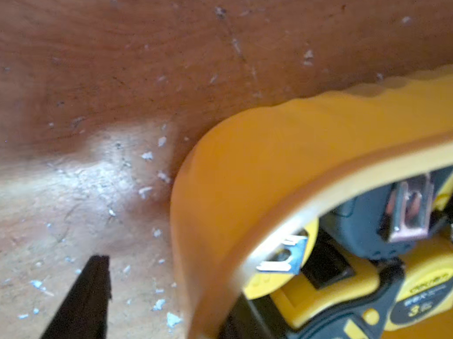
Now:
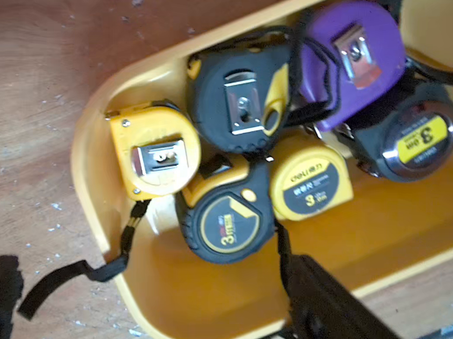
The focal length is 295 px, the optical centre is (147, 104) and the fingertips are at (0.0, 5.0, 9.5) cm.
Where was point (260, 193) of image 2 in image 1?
[383, 314]
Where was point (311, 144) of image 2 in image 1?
[448, 250]
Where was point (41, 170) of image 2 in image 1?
[23, 231]
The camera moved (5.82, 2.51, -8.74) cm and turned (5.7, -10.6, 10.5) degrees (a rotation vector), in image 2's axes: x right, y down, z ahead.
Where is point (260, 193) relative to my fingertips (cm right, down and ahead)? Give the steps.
In image 1: (383, 314)
Lens distortion: small
Without the rotation = (383, 314) rotated by (-5.7, 10.6, -10.5) degrees = (570, 348)
Shift in x = 570 − 260 = 310 px
Pixels from centre = 570 − 147 = 423 px
Depth = (focal length × move right − pixels from centre × move ahead) ÷ shift = (295 × 5.82 − 423 × (-8.74)) ÷ 310 = (1716.9 − (-3697.02)) ÷ 310 = 5413.92 ÷ 310 = 17.5 cm
Right of the camera ≈ 6.7 cm
Down from the camera ≈ 5.0 cm
From the fingertips = (right, down, depth) − fingertips = (6.7, 5.0, 17.5) − (0.0, 5.0, 9.5) = (6.7, 0.0, 8.0) cm
Between the fingers? no
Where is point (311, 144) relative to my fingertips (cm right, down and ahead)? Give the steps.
In image 1: (448, 250)
Lens distortion: small
Without the rotation = (448, 250) rotated by (-5.7, 10.6, -10.5) degrees = (648, 251)
Shift in x = 648 − 311 = 337 px
Pixels from centre = 648 − 147 = 501 px
Depth = (focal length × move right − pixels from centre × move ahead) ÷ shift = (295 × 5.82 − 501 × (-8.74)) ÷ 337 = (1716.9 − (-4378.74)) ÷ 337 = 6095.64 ÷ 337 = 18.1 cm
Right of the camera ≈ 10.1 cm
Down from the camera ≈ 2.3 cm
From the fingertips = (right, down, depth) − fingertips = (10.1, 2.3, 18.1) − (0.0, 5.0, 9.5) = (10.1, -2.7, 8.6) cm
Between the fingers? no
